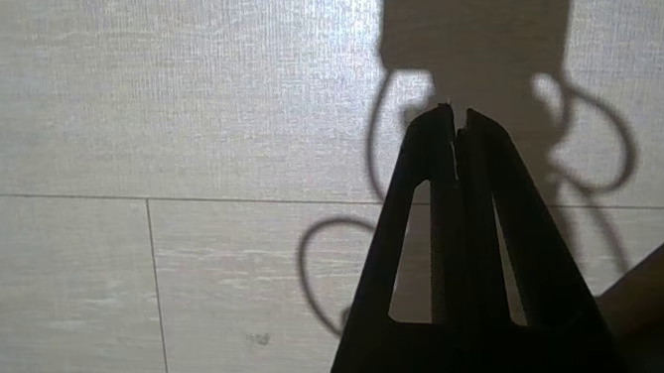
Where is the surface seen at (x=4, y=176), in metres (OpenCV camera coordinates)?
(-0.253, -0.009, 0.531)

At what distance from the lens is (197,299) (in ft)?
1.793

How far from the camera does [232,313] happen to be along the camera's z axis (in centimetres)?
54.8

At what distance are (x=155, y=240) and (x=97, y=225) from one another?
47mm

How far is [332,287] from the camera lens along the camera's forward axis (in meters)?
0.528

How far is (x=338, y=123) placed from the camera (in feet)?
1.582

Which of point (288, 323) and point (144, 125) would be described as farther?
point (288, 323)

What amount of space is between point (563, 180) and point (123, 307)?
37.0cm

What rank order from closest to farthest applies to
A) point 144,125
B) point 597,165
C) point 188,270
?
1. point 597,165
2. point 144,125
3. point 188,270

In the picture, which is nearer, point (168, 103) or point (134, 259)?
point (168, 103)

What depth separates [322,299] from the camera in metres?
0.533

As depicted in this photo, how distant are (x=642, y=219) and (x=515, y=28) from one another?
0.589 feet

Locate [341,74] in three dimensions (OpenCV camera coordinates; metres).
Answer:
(0.008, -0.081, 0.470)

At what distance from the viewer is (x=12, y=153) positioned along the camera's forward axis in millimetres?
524

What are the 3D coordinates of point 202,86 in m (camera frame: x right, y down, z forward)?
(-0.093, -0.074, 0.486)

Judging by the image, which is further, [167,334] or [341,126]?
[167,334]

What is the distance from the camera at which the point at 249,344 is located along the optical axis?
55.5 cm

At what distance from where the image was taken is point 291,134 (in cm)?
49.0

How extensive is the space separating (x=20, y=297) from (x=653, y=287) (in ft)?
1.697

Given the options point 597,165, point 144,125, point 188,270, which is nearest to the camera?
point 597,165

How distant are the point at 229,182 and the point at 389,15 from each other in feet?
0.576

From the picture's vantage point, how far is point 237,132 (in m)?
0.494

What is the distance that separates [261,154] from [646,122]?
0.943 feet
